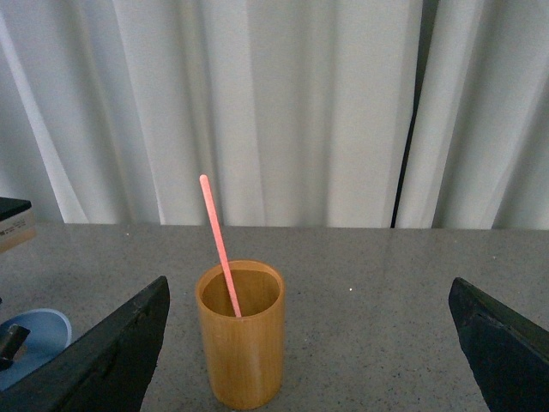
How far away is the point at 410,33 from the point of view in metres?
0.461

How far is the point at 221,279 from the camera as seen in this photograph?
335mm

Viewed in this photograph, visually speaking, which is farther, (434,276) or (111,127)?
(111,127)

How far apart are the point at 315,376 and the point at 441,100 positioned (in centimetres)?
42.1

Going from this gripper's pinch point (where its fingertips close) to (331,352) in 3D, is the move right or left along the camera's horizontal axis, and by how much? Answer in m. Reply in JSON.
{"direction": "right", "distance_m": 0.058}

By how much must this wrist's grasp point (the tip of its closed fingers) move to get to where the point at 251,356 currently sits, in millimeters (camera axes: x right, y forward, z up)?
(-28, 198, -105)

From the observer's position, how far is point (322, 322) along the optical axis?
0.436 metres

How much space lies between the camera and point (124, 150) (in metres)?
0.632

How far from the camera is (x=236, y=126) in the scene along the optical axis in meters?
0.536

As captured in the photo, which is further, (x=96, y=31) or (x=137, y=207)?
(x=137, y=207)

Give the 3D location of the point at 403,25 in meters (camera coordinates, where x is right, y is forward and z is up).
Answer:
(0.172, 0.452, 0.247)

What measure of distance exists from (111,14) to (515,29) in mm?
578

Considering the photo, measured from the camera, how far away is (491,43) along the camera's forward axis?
0.493m

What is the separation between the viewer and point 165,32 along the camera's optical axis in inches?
18.75

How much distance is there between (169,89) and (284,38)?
0.610 feet

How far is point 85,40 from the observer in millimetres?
526

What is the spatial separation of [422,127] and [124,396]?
558 millimetres

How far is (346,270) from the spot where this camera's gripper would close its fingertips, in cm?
44.2

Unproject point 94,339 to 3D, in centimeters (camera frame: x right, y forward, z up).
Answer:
(-3.8, 7.2, -2.7)

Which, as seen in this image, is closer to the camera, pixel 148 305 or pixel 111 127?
pixel 148 305

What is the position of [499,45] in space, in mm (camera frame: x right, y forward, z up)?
(324, 488, 238)

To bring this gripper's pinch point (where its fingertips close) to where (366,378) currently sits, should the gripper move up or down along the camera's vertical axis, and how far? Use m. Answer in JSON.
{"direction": "down", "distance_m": 0.160}

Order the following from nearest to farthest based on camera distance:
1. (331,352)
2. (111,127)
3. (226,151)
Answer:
(331,352), (226,151), (111,127)

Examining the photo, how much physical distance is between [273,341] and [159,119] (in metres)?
0.389

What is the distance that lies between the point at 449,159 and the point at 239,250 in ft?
1.287

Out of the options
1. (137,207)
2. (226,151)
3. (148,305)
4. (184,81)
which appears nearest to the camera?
(148,305)

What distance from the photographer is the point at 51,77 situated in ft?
1.662
